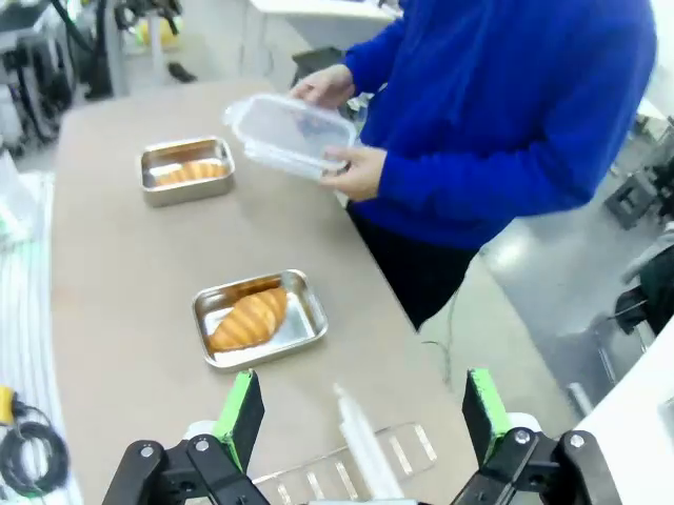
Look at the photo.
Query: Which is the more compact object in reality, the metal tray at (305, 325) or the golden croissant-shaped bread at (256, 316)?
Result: The golden croissant-shaped bread
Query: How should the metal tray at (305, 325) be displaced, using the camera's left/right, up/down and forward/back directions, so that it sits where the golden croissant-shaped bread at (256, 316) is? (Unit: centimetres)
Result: Left by 7.0 cm, up by 2.2 cm, back by 5.1 cm
